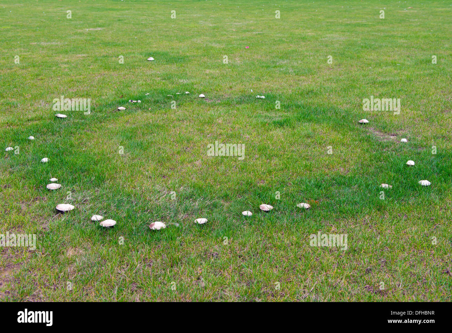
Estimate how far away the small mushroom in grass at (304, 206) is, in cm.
363.5
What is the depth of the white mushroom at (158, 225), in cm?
327.3
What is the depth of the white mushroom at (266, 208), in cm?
356.6
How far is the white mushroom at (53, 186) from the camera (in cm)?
386.1
